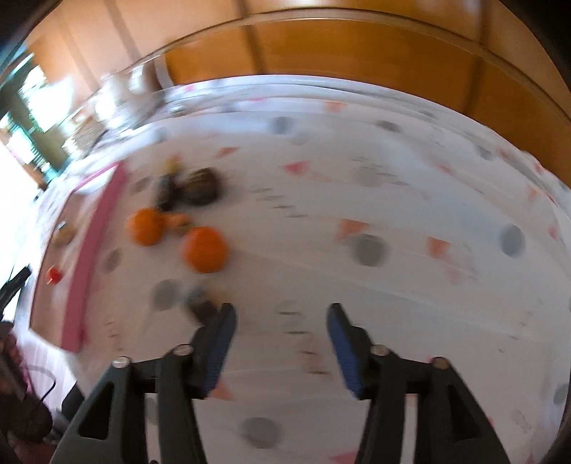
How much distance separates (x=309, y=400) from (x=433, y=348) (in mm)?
102

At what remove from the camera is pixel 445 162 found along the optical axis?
187 millimetres

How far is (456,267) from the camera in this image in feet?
0.492

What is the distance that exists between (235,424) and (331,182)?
9.18 inches

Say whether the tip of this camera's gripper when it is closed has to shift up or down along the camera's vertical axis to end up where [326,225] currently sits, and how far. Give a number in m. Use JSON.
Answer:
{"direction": "up", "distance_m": 0.057}

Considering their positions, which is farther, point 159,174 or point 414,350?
point 159,174

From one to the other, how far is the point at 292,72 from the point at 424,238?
0.358 meters

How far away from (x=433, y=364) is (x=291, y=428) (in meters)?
0.114

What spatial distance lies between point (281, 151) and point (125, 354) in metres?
0.281

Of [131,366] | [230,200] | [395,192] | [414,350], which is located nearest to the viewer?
[131,366]

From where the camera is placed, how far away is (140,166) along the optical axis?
289mm

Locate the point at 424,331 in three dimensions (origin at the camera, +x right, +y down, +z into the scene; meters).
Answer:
(0.111, 0.063, 0.135)

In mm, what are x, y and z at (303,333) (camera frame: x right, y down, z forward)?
(17, 62, 153)

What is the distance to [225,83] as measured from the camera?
1.131ft

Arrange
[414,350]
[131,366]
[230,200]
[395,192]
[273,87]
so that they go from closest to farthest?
[131,366], [414,350], [395,192], [230,200], [273,87]

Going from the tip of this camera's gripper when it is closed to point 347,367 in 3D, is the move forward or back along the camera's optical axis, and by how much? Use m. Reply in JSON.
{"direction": "back", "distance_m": 0.055}

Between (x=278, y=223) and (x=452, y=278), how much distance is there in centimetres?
16.7

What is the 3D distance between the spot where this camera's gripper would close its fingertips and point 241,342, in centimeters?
5.4

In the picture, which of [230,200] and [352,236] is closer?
[352,236]

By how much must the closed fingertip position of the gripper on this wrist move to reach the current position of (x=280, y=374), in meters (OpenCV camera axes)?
(-0.001, 0.054, 0.011)

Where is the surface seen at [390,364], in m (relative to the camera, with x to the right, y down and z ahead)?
(0.040, 0.042, 0.064)

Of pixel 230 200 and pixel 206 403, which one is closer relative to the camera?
pixel 206 403

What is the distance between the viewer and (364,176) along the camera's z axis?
0.689ft

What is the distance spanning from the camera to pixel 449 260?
154mm

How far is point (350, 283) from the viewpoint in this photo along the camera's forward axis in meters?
0.164

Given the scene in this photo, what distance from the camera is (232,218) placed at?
211mm

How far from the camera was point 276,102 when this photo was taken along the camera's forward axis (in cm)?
25.2
